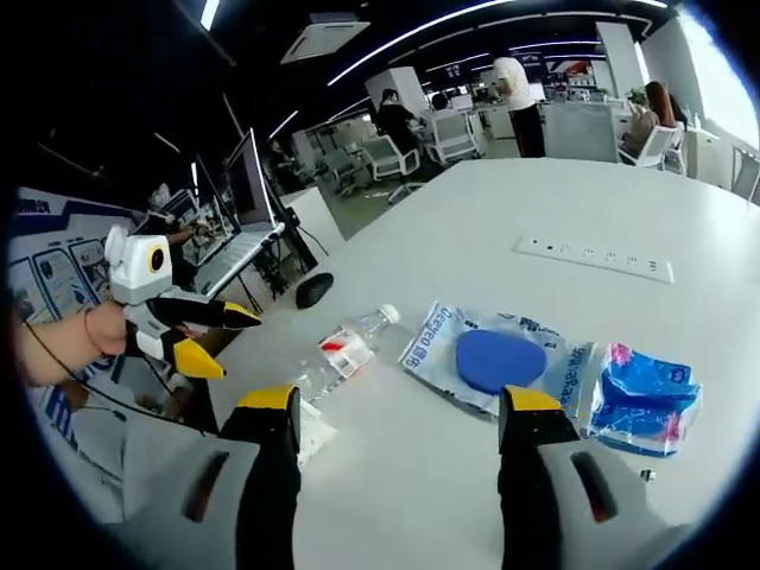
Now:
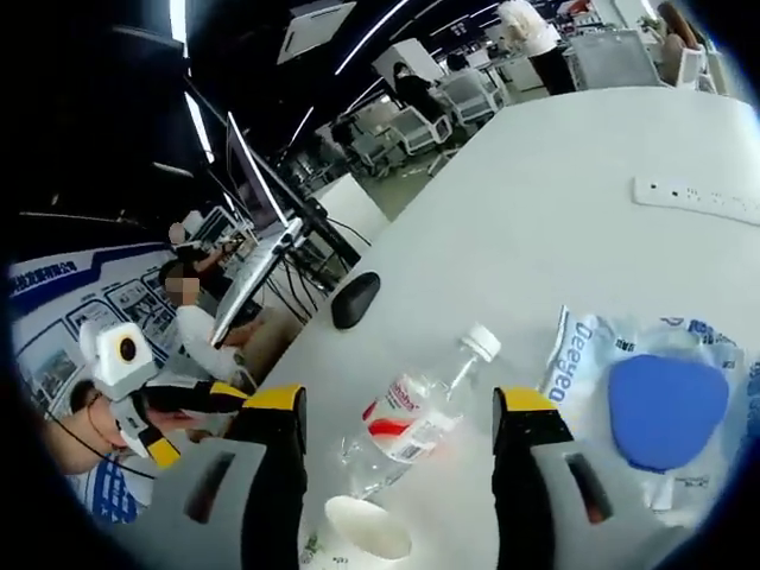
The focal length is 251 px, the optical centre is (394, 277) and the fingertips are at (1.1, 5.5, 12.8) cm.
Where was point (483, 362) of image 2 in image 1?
[389, 323]
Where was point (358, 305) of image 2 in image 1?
[315, 293]
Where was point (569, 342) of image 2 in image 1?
[435, 316]
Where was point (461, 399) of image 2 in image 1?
[375, 340]
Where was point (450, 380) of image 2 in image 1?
[369, 328]
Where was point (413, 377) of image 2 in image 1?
[348, 326]
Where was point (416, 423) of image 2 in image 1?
[348, 345]
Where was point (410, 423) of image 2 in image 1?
[345, 344]
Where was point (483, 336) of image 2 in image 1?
[390, 310]
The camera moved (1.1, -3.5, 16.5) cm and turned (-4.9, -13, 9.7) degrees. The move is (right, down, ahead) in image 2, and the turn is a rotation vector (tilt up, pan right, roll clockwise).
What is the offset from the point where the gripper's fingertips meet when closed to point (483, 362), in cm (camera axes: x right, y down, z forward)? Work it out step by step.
Match in image 1: (389, 323)
Lens distortion: too large to triangulate
Depth by eye ≈ 17.1 cm
Right of the camera ≈ 6.6 cm
Down from the camera ≈ 6.4 cm
Offset = (right, down, depth) - fingertips = (6.6, 6.4, 17.1) - (1.1, 5.5, 12.8) = (5.5, 0.9, 4.3) cm
Is that point where the fingertips would close? no
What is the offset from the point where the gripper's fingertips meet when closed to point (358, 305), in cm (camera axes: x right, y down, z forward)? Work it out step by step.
Match in image 1: (315, 293)
Lens distortion: small
With the camera's turn undone = (315, 293) rotated by (4.9, 13, -9.7) degrees = (376, 279)
Shift in y = 279 - 305 = -26 px
Pixels from centre = 279 - 277 = 2 px
Depth = (focal length * move down - pixels from centre * move ahead) / shift = (251 * (-3.5) - 2 * 16.5) / (-26) = (-878.5 - 33) / (-26) = -911.5 / (-26) = 35.1 cm
Right of the camera ≈ -5.2 cm
Down from the camera ≈ 4.0 cm
Offset = (right, down, depth) - fingertips = (-5.2, 4.0, 35.1) - (1.1, 5.5, 12.8) = (-6.3, -1.5, 22.3) cm
Is that point where the fingertips would close? no
